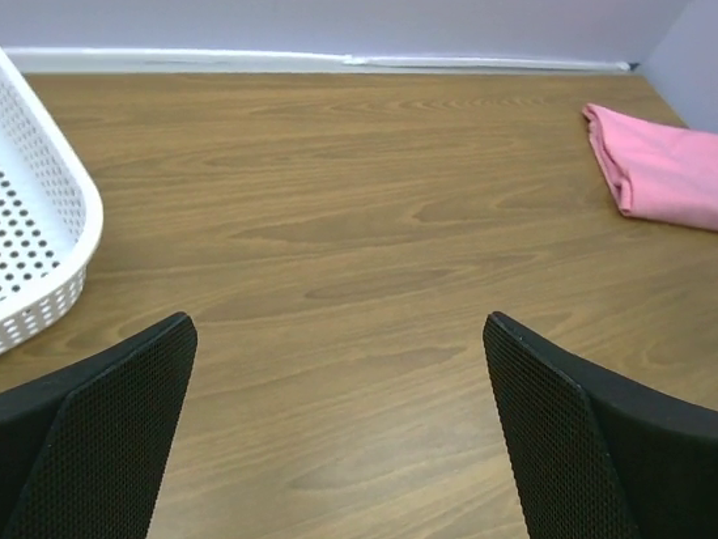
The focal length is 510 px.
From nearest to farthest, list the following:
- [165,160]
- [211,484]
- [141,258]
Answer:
[211,484], [141,258], [165,160]

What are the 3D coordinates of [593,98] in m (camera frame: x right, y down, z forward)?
(0.361, -0.263, 0.779)

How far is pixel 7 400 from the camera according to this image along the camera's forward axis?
0.085 m

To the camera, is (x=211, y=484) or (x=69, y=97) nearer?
(x=211, y=484)

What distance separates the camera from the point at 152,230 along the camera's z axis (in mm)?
444

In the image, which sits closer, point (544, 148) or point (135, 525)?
point (135, 525)

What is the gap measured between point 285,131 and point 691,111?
0.697 metres

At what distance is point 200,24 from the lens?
0.578 meters

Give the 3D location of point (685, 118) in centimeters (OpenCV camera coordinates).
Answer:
(54.6, -25.2, 84.2)

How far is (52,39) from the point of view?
1.753ft

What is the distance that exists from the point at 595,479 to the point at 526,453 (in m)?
0.035

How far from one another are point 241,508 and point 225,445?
1.72 inches

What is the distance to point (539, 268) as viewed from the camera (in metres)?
0.547

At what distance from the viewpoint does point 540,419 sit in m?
0.105

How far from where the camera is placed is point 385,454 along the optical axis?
0.395 m

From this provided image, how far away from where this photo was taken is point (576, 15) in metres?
0.759

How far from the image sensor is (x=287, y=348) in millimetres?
420

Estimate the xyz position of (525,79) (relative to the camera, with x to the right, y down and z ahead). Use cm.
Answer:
(24.8, -28.4, 75.5)

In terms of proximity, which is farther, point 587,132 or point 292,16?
point 587,132

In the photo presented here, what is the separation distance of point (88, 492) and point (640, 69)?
1.062 meters

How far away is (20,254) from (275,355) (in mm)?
214

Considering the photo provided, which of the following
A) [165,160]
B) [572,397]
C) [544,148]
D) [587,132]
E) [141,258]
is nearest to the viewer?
[572,397]

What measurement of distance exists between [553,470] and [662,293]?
573mm
